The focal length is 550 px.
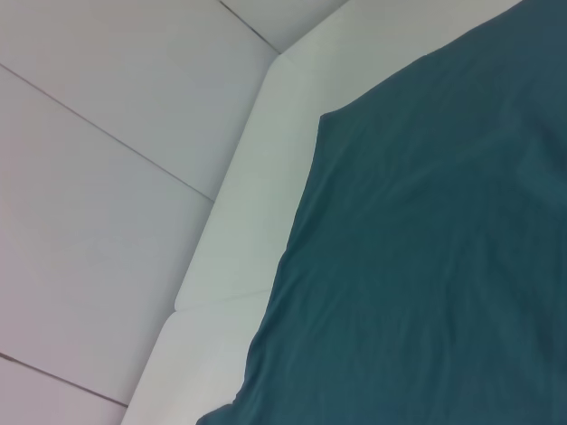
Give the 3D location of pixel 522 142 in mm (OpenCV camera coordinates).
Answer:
(206, -60, 475)

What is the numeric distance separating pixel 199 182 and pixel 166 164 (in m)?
0.068

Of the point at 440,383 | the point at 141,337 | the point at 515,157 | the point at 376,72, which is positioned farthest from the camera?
the point at 141,337

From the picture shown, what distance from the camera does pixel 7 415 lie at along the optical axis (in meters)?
0.744

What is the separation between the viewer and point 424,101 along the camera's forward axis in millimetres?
630

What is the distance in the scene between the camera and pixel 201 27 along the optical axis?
109.1 centimetres

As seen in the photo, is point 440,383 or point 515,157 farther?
point 515,157

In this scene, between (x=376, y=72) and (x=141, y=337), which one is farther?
(x=141, y=337)

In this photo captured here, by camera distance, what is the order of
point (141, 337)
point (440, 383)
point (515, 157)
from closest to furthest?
point (440, 383), point (515, 157), point (141, 337)

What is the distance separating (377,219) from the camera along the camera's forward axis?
57.8 centimetres

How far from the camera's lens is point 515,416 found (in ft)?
1.146

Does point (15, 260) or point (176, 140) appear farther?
point (176, 140)

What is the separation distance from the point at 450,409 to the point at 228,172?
2.370 ft

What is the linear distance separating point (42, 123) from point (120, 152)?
0.126 meters

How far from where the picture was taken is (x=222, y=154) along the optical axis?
41.65 inches

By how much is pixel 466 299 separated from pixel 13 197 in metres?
0.679

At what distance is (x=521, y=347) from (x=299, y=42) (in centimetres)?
86.6

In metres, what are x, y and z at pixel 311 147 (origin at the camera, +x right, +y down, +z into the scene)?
(0.041, -0.095, 0.806)

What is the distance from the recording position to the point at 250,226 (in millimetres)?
832

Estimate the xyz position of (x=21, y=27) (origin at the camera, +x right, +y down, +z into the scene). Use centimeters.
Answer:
(-41.9, -29.6, 88.8)

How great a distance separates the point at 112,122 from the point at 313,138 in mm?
360

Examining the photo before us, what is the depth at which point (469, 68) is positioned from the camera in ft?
1.953

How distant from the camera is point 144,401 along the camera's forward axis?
2.615 ft
